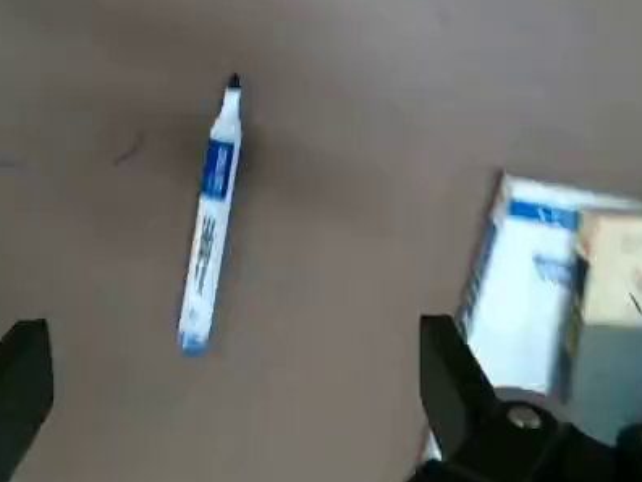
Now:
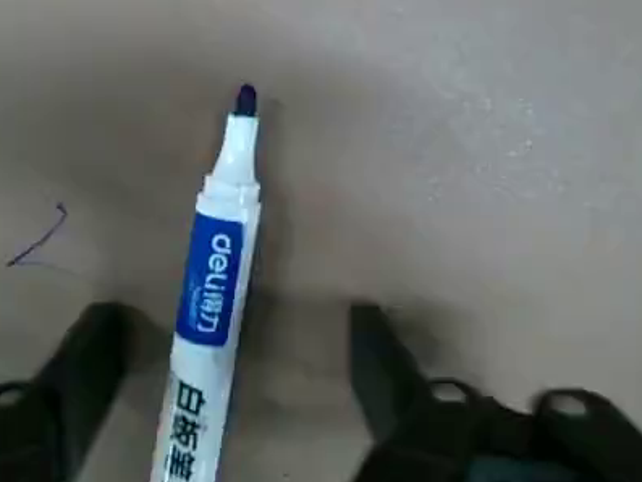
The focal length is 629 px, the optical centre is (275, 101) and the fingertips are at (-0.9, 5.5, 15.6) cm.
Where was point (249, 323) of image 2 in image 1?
[237, 186]
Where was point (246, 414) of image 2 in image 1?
[237, 226]
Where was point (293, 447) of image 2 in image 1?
[260, 236]
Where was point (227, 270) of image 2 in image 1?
[225, 165]
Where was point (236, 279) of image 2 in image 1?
[230, 169]
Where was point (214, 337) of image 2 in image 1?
[220, 195]
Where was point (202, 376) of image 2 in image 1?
[214, 211]
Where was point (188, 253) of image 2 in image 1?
[206, 158]
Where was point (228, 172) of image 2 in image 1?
[226, 117]
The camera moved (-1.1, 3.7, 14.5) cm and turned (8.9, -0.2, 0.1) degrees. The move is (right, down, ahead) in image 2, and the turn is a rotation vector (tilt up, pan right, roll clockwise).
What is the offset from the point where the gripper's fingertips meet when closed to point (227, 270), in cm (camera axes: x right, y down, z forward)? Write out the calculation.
Match in image 1: (225, 165)
Lens distortion: small
Corrected for the turn = (225, 165) rotated by (-8.9, 0.2, -0.1) degrees = (226, 266)
Shift in y = 266 - 270 = -4 px, too small to triangulate
Depth by eye ≈ 13.9 cm
Right of the camera = (x - centre x) · depth / focal length = (227 - 275) · 13.9 / 629 = -1.1 cm
Down from the camera = (y - centre y) · depth / focal length = (270 - 101) · 13.9 / 629 = 3.7 cm
From the fingertips = (right, down, depth) - fingertips = (-1.1, 3.7, 13.9) - (-0.9, 5.5, 15.6) = (-0.2, -1.8, -1.7) cm
Between the fingers? no
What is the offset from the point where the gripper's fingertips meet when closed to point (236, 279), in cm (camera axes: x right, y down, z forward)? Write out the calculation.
Match in image 1: (230, 169)
Lens distortion: small, but there's too little parallax to triangulate reliably
Depth by eye ≈ 14.0 cm
Right of the camera = (x - centre x) · depth / focal length = (236 - 275) · 14.0 / 629 = -0.9 cm
Down from the camera = (y - centre y) · depth / focal length = (279 - 101) · 14.0 / 629 = 4.0 cm
From the fingertips = (right, down, depth) - fingertips = (-0.9, 4.0, 14.0) - (-0.9, 5.5, 15.6) = (0.0, -1.5, -1.6) cm
Between the fingers? maybe
